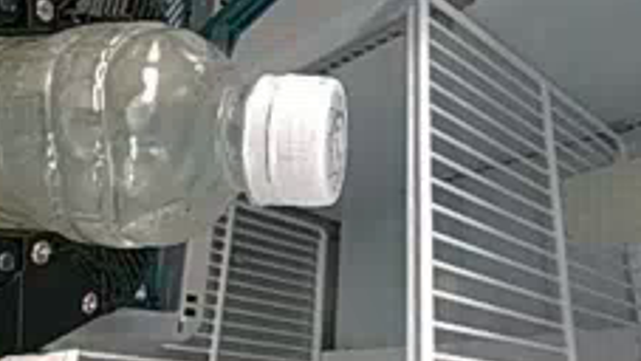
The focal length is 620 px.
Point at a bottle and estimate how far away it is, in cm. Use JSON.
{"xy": [88, 133], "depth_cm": 12.8}
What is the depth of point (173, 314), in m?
0.228
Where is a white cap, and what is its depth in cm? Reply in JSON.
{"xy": [297, 111], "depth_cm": 13.6}
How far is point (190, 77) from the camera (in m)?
0.137
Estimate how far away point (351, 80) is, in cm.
54.9
